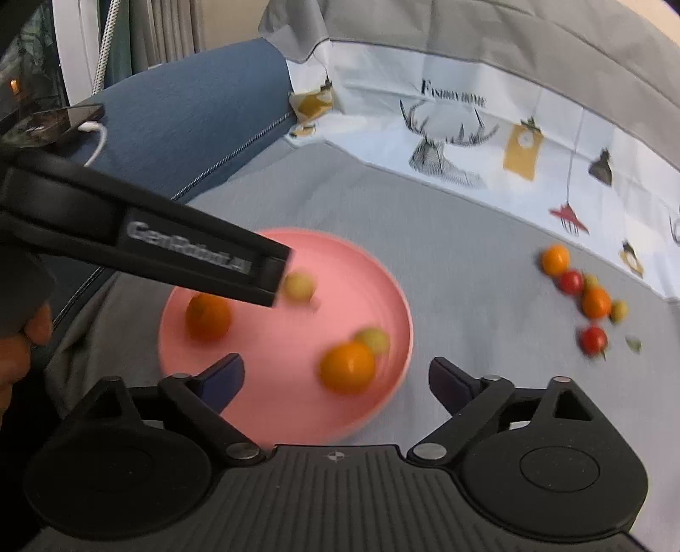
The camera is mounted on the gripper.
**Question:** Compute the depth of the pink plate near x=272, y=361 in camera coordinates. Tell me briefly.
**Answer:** Estimated at 238 millimeters.

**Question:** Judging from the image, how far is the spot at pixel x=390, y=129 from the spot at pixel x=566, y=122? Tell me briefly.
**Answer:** It comes to 332 millimeters.

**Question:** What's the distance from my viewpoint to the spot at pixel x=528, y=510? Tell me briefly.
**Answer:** About 35 millimeters.

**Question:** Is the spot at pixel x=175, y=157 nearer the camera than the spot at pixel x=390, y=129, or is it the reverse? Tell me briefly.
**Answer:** I'd say the spot at pixel x=175, y=157.

